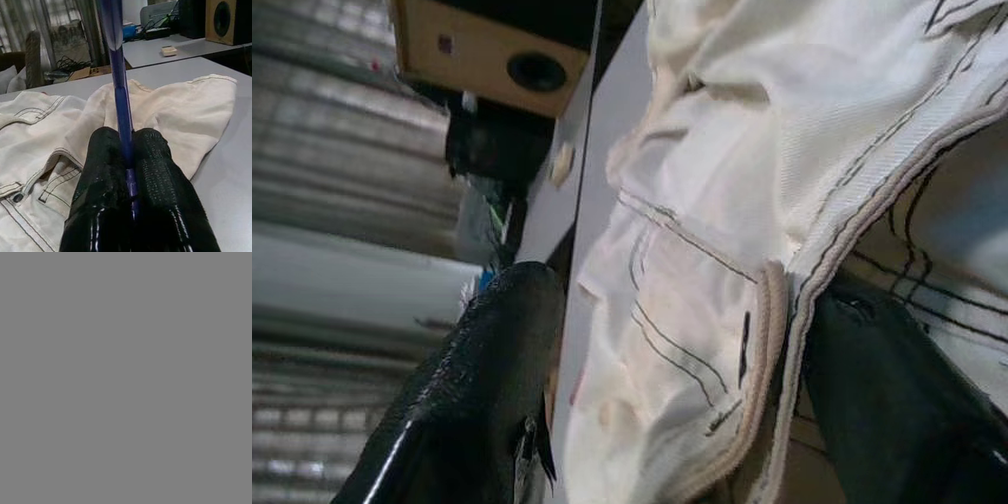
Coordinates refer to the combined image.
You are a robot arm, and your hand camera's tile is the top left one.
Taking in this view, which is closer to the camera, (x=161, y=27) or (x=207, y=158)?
(x=207, y=158)

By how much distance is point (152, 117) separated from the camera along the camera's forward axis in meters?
0.250

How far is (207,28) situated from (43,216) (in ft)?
3.147

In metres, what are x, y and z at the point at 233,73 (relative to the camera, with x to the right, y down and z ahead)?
(0.245, -0.118, 0.526)

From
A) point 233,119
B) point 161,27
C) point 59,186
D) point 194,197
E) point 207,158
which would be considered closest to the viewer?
point 194,197

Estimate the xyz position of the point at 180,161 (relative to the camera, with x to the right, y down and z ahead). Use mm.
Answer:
(53, 35, 219)

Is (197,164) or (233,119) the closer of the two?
(197,164)

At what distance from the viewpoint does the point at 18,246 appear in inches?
6.06

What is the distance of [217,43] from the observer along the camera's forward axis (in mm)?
859

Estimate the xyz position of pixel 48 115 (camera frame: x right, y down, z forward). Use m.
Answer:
(-0.103, -0.014, 0.289)

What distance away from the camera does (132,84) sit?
480mm

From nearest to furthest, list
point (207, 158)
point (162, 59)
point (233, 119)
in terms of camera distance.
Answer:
point (207, 158), point (233, 119), point (162, 59)

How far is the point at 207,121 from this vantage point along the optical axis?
0.292m

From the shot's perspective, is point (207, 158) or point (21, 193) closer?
point (21, 193)

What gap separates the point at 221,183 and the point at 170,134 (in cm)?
7.0

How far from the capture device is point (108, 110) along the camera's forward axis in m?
0.297

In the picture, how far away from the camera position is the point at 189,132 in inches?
10.67

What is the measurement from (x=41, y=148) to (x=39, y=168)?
36mm

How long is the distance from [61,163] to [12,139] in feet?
0.327

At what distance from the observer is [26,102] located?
0.308 m

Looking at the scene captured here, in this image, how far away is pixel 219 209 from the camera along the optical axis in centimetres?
19.6

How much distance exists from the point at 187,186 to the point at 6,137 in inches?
10.34

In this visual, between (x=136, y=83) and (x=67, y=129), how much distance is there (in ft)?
0.870
